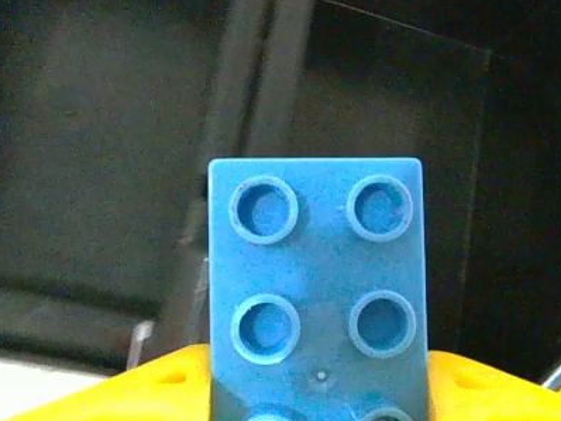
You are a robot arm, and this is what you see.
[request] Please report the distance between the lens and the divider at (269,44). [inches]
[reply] Approx. 6.0 inches
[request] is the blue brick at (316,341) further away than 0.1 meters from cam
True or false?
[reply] False
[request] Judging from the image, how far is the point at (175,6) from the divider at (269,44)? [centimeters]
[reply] Approx. 9.7 centimeters
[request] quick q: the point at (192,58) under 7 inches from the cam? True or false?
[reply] False
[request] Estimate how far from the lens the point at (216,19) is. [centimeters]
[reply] Approx. 23.4 centimeters
